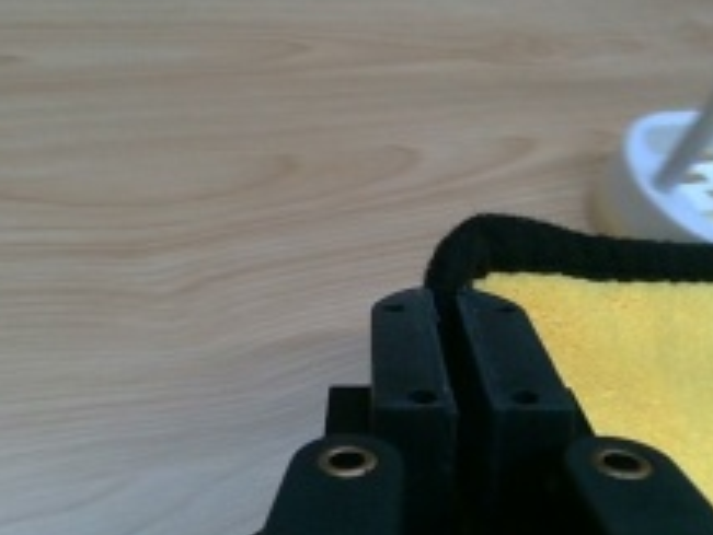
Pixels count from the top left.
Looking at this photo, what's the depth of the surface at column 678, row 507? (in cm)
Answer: Approx. 6.3 centimeters
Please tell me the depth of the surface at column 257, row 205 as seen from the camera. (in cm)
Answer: Approx. 21.3 centimeters
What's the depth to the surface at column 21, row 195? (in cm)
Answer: Approx. 19.7 centimeters
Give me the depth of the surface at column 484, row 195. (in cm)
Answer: Approx. 23.7 centimeters
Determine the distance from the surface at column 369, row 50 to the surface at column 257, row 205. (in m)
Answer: Approx. 0.100 meters
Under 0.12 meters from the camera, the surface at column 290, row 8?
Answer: No
